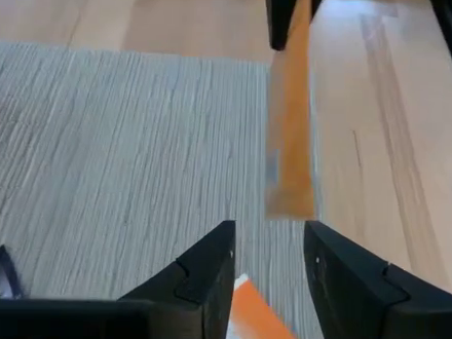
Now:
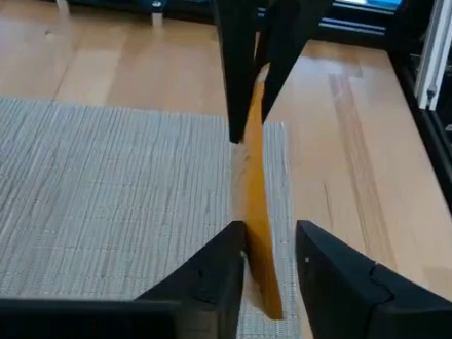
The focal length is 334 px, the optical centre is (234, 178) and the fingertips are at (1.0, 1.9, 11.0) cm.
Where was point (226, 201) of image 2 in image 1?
[251, 145]
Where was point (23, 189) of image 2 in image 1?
[43, 135]
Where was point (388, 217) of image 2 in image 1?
[423, 166]
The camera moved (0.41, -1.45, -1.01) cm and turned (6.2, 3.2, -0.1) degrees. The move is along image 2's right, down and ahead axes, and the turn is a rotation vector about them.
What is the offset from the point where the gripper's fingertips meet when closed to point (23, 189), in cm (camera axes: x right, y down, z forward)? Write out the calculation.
In image 1: (43, 135)
Lens distortion: small
Without the rotation = (43, 135) rotated by (-6.2, -3.2, 0.1) degrees = (19, 170)
Shift in y = 170 - 189 = -19 px
Pixels from centre = 170 - 178 = -8 px
Depth = (focal length * move down - pixels from centre * move ahead) / shift = (334 * (-1.45) - (-8) * (-1.01)) / (-19) = (-484.3 - 8.08) / (-19) = -492.38 / (-19) = 25.9 cm
Right of the camera ≈ -16.6 cm
Down from the camera ≈ 0.8 cm
Offset = (right, down, depth) - fingertips = (-16.6, 0.8, 25.9) - (1.0, 1.9, 11.0) = (-17.6, -1.1, 14.9) cm
Between the fingers? no
